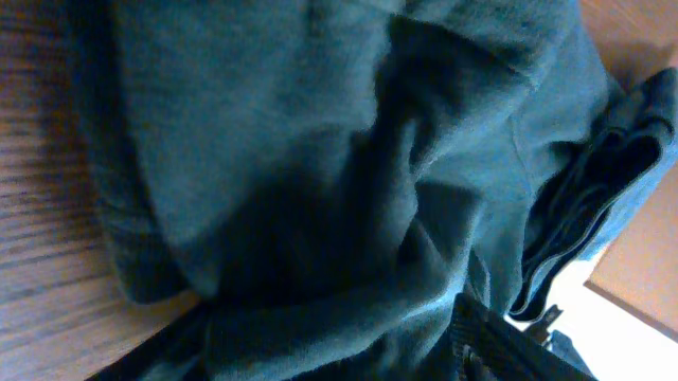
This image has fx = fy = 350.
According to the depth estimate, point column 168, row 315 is three inches from the camera.
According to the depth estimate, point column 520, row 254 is seven inches from the camera.
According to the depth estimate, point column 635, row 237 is thirty-two inches from the camera.
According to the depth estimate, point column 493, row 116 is three inches from the camera.
